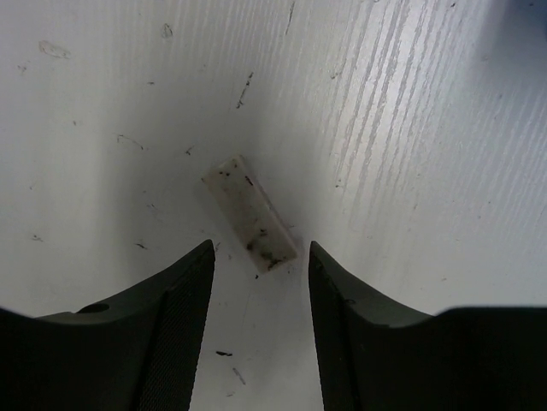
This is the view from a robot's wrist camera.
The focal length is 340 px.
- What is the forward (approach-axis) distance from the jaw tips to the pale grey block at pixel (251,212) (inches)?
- 0.5 inches.
